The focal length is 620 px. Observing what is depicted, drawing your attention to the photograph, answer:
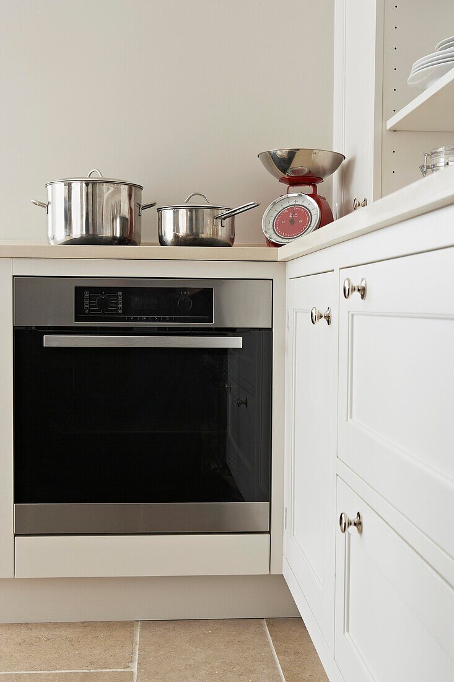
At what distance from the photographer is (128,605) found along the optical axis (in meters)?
1.86

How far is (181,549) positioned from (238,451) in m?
0.32

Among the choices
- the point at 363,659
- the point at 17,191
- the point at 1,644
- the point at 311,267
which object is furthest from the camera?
the point at 17,191

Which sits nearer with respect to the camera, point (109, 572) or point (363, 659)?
point (363, 659)

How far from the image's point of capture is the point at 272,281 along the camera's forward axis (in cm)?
176

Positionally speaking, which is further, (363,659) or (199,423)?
(199,423)

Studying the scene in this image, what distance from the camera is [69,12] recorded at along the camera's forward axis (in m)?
2.12

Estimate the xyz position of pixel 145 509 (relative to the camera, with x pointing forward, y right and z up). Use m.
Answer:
(1.75, -0.23, -0.48)

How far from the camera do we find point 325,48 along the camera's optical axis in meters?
2.17

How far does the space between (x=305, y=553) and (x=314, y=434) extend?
307 mm

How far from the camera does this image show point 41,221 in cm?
214

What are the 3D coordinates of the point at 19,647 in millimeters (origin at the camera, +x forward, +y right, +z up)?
(1685, -565, -834)

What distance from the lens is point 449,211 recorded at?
71 centimetres

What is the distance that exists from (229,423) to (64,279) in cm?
61

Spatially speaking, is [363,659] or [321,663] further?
[321,663]

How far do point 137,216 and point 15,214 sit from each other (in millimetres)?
548

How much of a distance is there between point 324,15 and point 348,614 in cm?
195

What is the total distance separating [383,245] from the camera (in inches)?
36.9

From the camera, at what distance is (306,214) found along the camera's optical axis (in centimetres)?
189

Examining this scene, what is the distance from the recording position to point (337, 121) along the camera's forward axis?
85.0 inches

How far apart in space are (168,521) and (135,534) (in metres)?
0.10

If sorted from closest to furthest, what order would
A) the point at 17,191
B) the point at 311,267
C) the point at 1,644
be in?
the point at 311,267 → the point at 1,644 → the point at 17,191

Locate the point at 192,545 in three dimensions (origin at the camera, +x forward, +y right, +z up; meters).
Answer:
(1.75, -0.10, -0.58)
